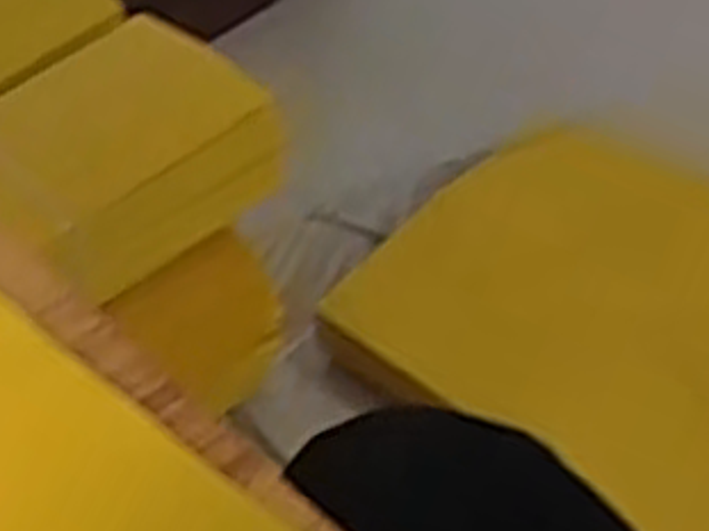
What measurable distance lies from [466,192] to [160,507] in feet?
2.07

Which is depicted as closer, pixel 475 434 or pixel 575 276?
pixel 475 434

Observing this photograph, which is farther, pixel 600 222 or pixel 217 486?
pixel 600 222

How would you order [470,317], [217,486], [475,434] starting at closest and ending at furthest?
[217,486] < [475,434] < [470,317]

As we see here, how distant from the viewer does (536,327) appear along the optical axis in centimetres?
105.6

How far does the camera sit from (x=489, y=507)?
523 mm

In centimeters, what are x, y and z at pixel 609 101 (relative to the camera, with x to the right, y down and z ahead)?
(28.0, -18.1, 161.6)

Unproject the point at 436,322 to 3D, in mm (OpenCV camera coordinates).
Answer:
(58, 40, 1048)

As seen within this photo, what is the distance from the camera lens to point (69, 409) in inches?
19.43

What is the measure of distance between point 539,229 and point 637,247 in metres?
0.07

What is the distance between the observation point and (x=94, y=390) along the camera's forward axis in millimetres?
500

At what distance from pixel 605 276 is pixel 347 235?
205 mm

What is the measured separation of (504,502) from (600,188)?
61.4 centimetres

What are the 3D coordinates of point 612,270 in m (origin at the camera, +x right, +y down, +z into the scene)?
(0.187, 0.002, 1.082)

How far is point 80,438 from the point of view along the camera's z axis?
487 millimetres

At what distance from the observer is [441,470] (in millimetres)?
531

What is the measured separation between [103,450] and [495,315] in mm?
599

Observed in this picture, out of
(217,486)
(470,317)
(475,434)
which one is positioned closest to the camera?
(217,486)

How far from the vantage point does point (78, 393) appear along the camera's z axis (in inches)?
19.62

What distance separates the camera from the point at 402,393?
1045mm

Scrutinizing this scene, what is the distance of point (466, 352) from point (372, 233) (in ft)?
0.52

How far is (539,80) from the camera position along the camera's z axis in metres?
1.62
